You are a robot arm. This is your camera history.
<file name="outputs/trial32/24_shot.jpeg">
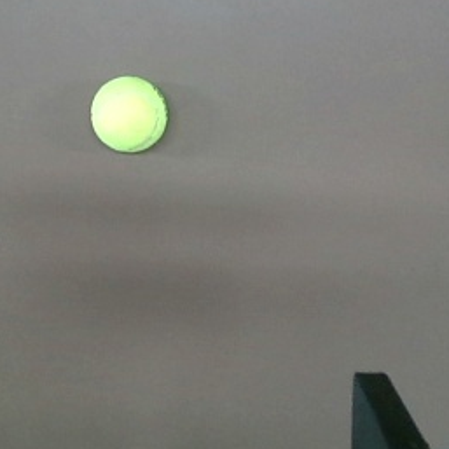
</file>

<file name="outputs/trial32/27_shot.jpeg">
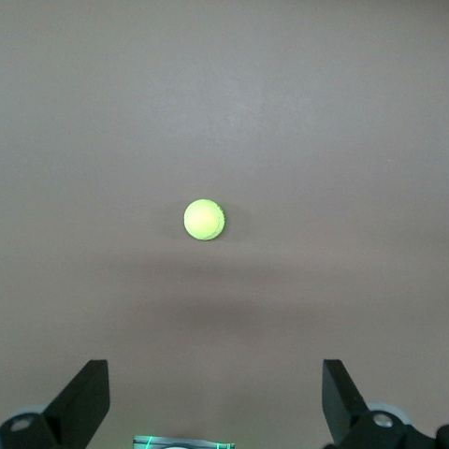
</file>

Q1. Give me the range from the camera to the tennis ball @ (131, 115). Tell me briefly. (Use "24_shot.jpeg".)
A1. The tennis ball @ (131, 115) lies at roughly 56.7 cm from the camera.

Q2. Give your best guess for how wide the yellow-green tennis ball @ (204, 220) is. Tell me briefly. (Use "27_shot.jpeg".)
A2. A grasp on the yellow-green tennis ball @ (204, 220) requires a jaw opening of about 6.7 cm.

